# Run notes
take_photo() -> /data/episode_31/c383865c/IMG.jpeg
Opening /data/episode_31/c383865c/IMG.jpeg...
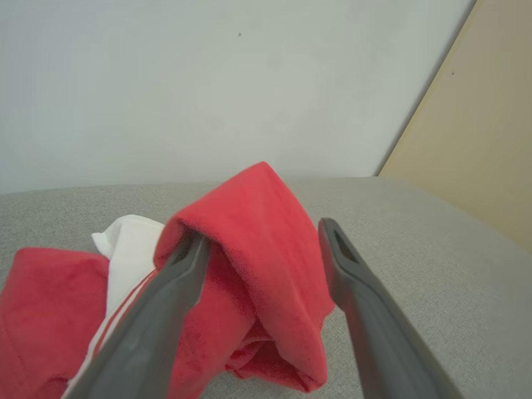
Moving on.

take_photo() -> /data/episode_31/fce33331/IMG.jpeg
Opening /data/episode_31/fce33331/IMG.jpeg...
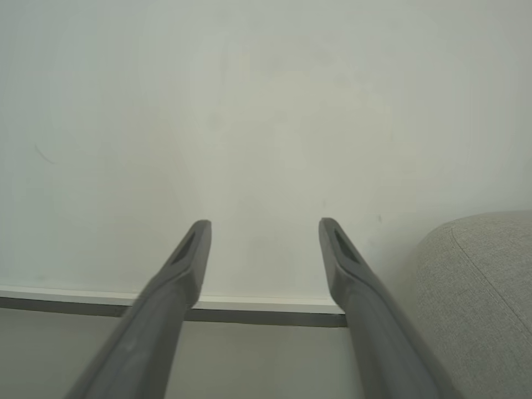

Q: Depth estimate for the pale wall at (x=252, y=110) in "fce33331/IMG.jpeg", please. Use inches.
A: around 14.8 in
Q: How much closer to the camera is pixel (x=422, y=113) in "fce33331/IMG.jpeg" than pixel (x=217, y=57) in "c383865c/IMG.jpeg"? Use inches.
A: 3.0 in
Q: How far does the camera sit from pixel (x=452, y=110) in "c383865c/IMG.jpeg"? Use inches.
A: around 28.6 in
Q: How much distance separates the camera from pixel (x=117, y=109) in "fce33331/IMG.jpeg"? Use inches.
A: around 15.7 in
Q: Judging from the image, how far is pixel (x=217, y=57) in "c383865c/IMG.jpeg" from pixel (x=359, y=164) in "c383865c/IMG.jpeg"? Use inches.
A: around 21.1 in
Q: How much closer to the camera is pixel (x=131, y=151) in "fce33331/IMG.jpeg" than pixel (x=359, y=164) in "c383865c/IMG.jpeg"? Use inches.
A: 15.4 in
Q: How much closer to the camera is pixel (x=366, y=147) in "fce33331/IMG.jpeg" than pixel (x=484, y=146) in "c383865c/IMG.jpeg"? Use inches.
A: 12.4 in
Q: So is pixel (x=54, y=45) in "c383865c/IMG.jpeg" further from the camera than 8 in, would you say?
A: yes
